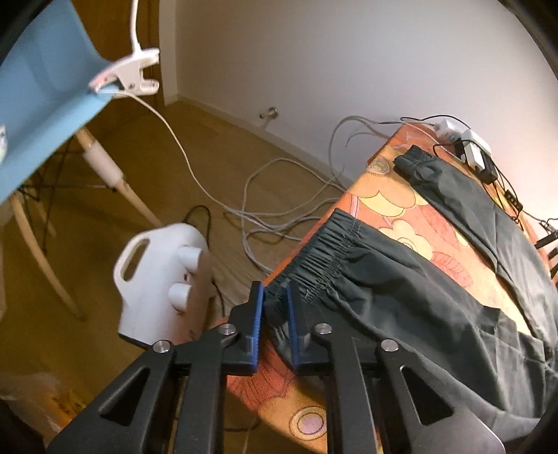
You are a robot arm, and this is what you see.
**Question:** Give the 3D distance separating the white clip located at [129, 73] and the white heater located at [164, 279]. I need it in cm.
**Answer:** Best guess: 27.6 centimetres.

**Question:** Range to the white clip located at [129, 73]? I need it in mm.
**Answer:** About 173 millimetres from the camera.

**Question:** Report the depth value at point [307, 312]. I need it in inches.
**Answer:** I'd estimate 3.5 inches.

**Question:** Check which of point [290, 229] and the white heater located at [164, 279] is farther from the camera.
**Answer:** Point [290, 229] is further.

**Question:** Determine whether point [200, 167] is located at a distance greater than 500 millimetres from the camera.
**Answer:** Yes.

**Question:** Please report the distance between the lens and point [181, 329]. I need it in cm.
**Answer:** 23.7 centimetres from the camera.

